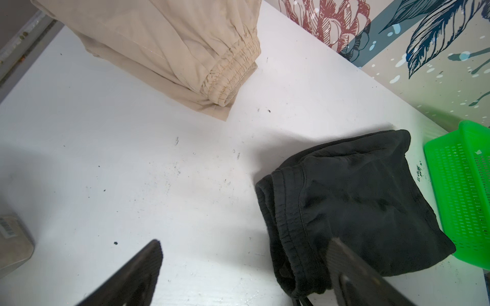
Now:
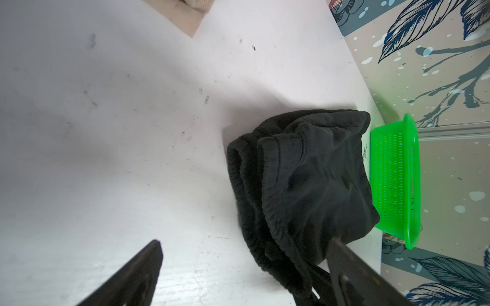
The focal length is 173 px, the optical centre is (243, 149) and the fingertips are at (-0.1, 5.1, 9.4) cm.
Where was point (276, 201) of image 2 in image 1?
[287, 220]
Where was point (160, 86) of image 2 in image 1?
[209, 154]
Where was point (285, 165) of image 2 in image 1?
[290, 189]
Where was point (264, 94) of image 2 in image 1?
[283, 140]
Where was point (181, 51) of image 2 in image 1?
[219, 131]
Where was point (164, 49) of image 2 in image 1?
[210, 133]
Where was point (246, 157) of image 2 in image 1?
[268, 192]
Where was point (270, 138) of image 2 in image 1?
[277, 171]
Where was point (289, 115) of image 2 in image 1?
[305, 151]
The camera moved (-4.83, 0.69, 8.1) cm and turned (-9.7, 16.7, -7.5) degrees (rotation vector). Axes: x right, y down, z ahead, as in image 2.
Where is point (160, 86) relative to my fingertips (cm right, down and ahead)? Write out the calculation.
Match in image 1: (209, 154)
Lens distortion: small, but non-square pixels can throw off triangulation
Depth by eye ≈ 16.0 cm
Right of the camera ≈ -7.7 cm
Down from the camera ≈ -5.5 cm
From the fingertips = (right, down, depth) - fingertips = (-7.7, -5.5, 16.0) - (-0.1, 5.1, 9.4) = (-7.6, -10.6, 6.6) cm
Between the fingers? no
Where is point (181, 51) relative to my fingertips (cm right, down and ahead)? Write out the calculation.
Match in image 1: (219, 131)
Lens distortion: small, but non-square pixels can throw off triangulation
Depth by eye ≈ 17.3 cm
Right of the camera ≈ -6.3 cm
Down from the camera ≈ -9.1 cm
From the fingertips = (right, down, depth) - fingertips = (-6.3, -9.1, 17.3) - (-0.1, 5.1, 9.4) = (-6.2, -14.2, 7.9) cm
Between the fingers? no
